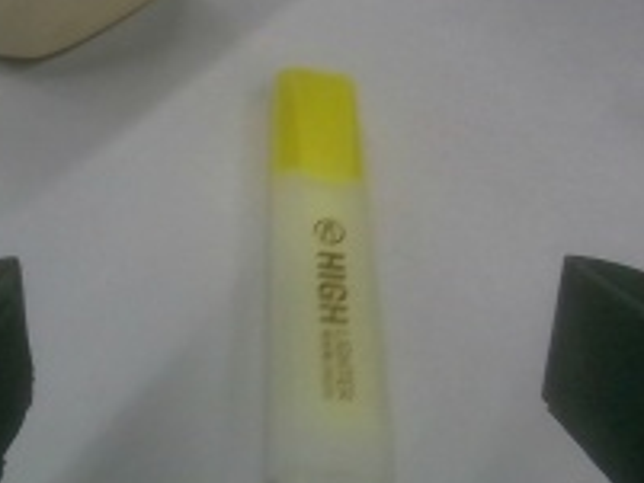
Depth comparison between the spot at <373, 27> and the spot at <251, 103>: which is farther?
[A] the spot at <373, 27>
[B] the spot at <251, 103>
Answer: A
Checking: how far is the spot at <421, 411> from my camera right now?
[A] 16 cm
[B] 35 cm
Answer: A
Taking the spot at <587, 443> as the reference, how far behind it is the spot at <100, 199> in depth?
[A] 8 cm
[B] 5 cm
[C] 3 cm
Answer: A
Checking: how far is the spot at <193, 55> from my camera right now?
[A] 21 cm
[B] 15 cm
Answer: A
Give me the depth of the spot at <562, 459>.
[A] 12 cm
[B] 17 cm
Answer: B
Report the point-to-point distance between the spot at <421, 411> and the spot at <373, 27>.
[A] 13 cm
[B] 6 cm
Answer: A
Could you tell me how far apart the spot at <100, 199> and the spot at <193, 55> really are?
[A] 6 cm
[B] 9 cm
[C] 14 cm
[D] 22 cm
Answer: A
